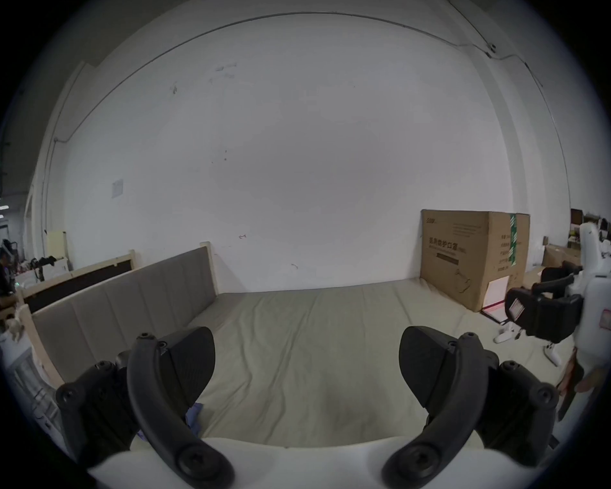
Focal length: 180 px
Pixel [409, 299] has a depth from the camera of 35 in.
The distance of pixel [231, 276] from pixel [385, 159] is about 53 in.
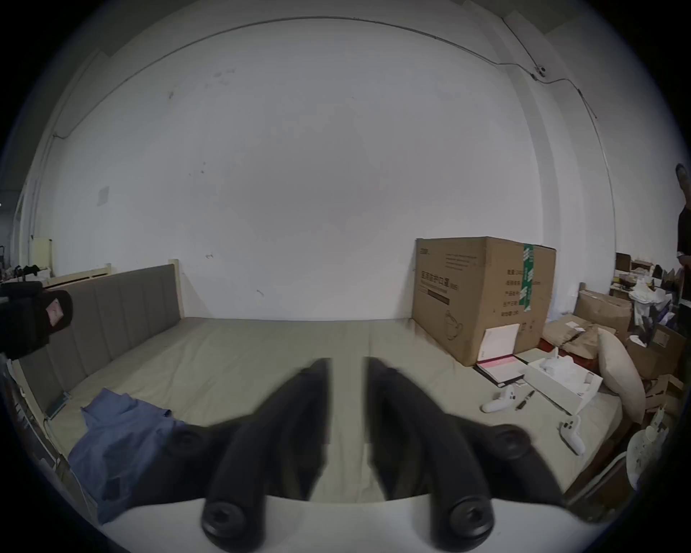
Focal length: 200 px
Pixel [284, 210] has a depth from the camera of 43 in.
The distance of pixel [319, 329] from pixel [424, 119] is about 59 in.
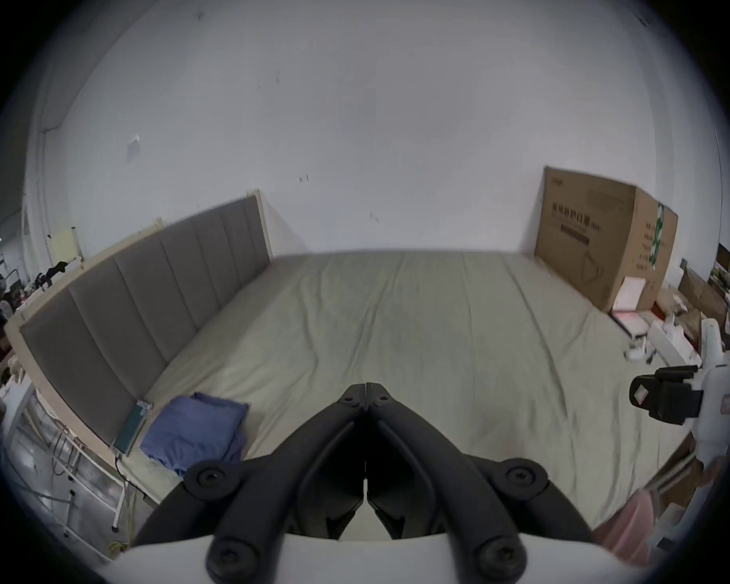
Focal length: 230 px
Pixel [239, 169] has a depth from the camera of 38 in.
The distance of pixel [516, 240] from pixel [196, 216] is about 58 in.
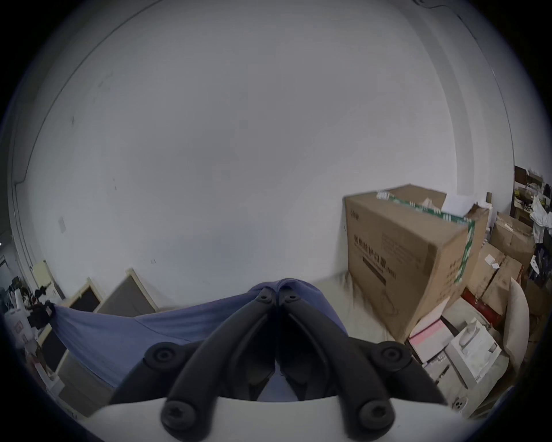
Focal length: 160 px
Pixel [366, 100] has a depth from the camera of 26 in.
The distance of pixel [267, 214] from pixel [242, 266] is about 14 in.
